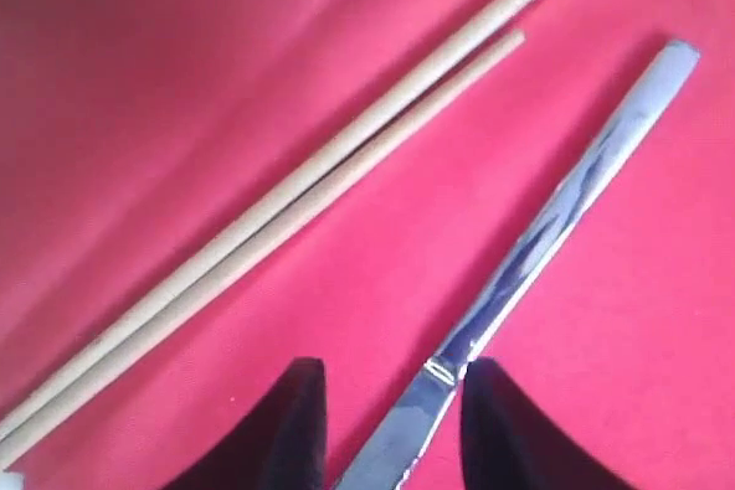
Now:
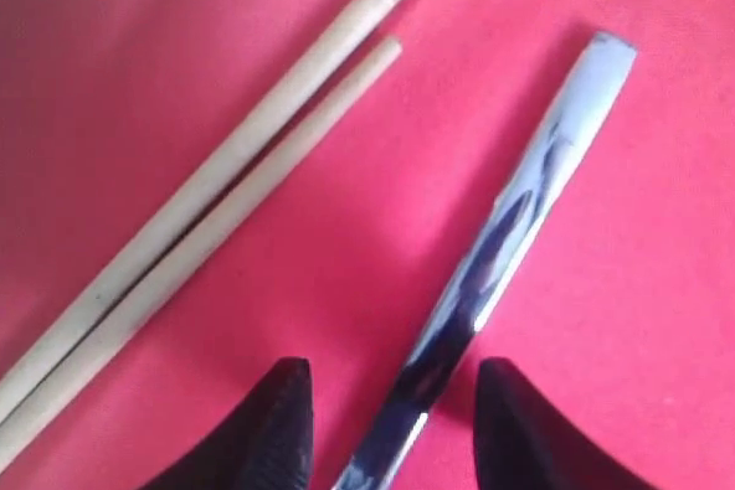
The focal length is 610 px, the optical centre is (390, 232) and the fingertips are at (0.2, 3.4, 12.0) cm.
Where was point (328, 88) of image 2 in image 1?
[463, 65]
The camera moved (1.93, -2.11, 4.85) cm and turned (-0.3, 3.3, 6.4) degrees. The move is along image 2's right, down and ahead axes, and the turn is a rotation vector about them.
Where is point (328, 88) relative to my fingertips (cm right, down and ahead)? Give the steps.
Same point in image 1: (463, 65)
Lens distortion: small
With the camera's turn undone = (463, 65) rotated by (0.3, -3.3, -6.4) degrees = (409, 57)
Shift in x = 409 − 328 = 81 px
Pixels from centre = 409 − 390 = 19 px
Depth = (focal length × move right − pixels from centre × move ahead) ÷ shift = (610 × 1.93 − 19 × 4.85) ÷ 81 = (1177.3 − 92.15) ÷ 81 = 1085.15 ÷ 81 = 13.4 cm
Right of the camera = (x − centre x) × depth ÷ focal length = (328 − 390) × 13.4 ÷ 610 = -1.4 cm
Down from the camera = (y − centre y) × depth ÷ focal length = (88 − 232) × 13.4 ÷ 610 = -3.2 cm
From the fingertips = (right, down, depth) − fingertips = (-1.4, -3.2, 13.4) − (0.2, 3.4, 12.0) = (-1.6, -6.6, 1.4) cm
Between the fingers? no
